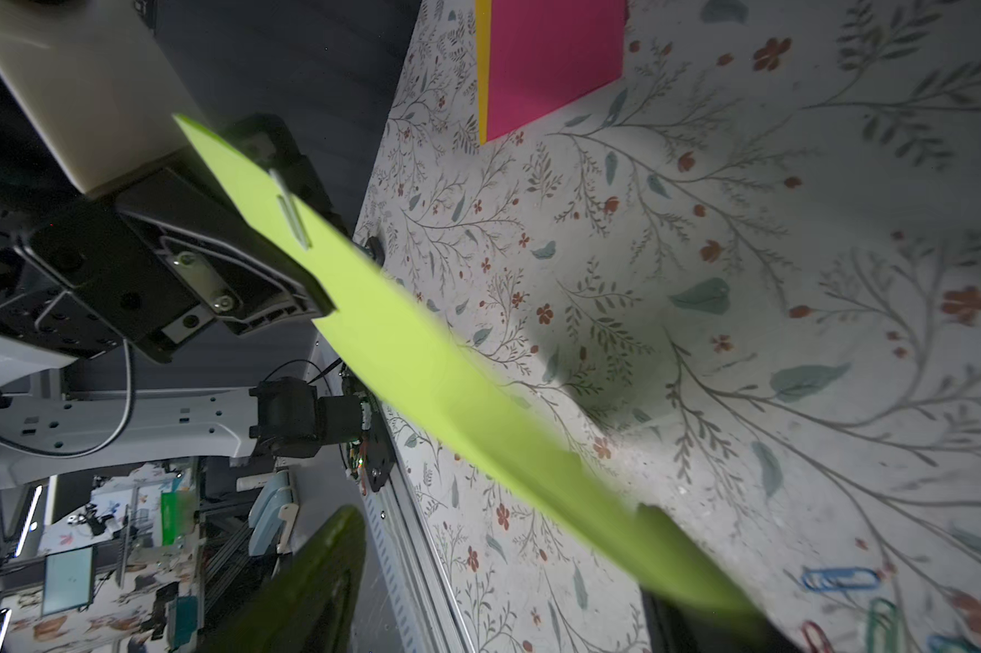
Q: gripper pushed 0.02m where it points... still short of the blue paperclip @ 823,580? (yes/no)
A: yes
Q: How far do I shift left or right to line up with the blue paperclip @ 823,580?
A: right: 0.144m
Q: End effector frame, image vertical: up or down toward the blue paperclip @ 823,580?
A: down
